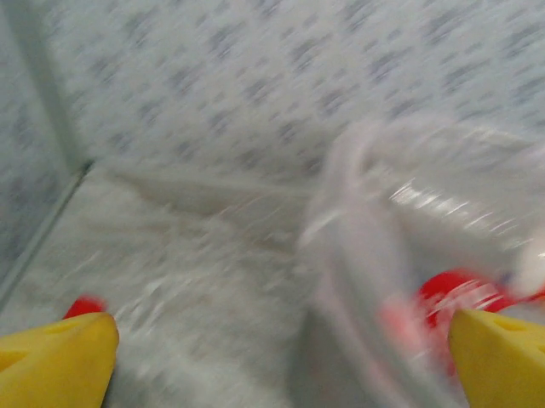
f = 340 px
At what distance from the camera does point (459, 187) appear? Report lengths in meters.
I'd estimate 0.280 m.

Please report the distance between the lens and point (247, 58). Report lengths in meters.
I'd say 0.473 m.

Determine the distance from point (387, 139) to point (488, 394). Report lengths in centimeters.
Roughly 18.7 cm in a straight line.

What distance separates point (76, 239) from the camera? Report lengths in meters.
About 0.475 m.

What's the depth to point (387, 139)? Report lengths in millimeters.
I'd estimate 238 mm.

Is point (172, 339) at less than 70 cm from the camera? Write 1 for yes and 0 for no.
1

